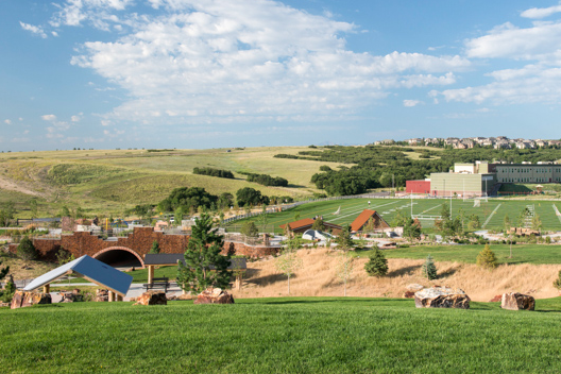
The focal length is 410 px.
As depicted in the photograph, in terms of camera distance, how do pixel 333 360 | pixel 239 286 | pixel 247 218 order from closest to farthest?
1. pixel 333 360
2. pixel 239 286
3. pixel 247 218

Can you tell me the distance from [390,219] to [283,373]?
58294 mm

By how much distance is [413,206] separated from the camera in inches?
3092

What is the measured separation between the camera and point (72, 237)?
39.3m

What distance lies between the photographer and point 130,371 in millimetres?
6157

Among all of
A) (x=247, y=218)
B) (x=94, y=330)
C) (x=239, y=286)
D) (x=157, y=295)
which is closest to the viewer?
(x=94, y=330)

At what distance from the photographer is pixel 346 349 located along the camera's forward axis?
705cm

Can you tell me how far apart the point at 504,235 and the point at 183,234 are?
33123mm

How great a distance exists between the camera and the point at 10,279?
25.5 meters

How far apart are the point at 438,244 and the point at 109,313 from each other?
3667 centimetres

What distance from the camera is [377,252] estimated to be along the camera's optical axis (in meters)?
28.1

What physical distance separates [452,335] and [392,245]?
33.3m

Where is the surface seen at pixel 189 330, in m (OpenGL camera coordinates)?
(-1.77, -2.81, -8.00)

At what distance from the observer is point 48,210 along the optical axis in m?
64.0

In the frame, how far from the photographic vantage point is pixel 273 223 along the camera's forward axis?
57.7 m

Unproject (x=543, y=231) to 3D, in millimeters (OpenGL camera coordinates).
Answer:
(30698, -5192, -48799)

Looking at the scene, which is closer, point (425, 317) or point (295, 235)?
point (425, 317)

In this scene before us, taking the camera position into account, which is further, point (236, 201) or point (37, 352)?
point (236, 201)

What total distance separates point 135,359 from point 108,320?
2739 mm

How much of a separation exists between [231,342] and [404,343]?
3.08 metres

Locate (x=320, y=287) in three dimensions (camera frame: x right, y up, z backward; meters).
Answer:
(2.55, -6.48, -26.62)

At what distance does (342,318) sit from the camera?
914 cm
